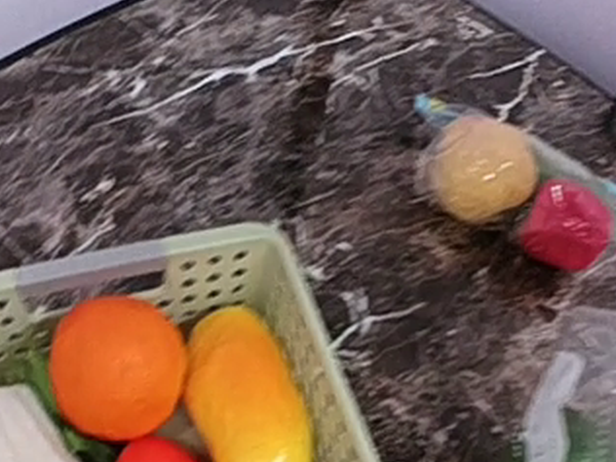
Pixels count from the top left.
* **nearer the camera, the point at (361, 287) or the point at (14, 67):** The point at (361, 287)
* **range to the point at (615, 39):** 674mm
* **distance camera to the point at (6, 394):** 304mm
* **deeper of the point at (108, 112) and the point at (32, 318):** The point at (108, 112)
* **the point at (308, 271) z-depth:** 449mm
